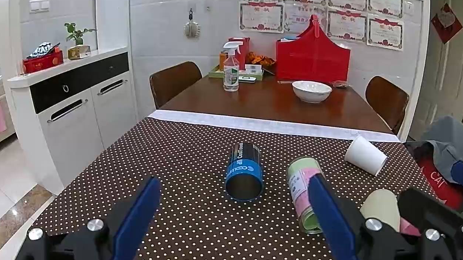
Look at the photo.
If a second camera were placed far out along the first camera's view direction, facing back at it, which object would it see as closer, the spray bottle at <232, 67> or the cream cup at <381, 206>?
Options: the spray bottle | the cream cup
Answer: the spray bottle
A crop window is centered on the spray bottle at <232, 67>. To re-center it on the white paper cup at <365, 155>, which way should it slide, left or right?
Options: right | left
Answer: right
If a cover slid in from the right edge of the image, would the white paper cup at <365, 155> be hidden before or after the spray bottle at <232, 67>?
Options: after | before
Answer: before
